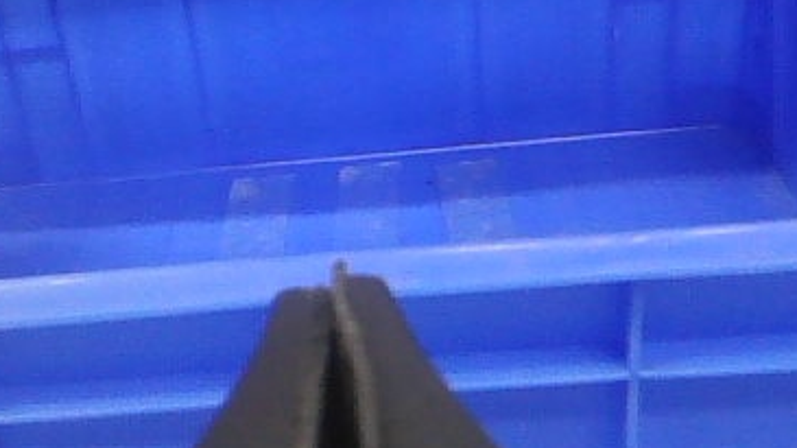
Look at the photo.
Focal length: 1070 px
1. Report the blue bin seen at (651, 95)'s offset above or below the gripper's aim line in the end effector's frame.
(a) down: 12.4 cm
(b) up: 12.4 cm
a
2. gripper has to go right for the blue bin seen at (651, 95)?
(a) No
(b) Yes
b
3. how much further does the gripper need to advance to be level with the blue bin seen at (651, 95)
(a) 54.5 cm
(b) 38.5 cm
b
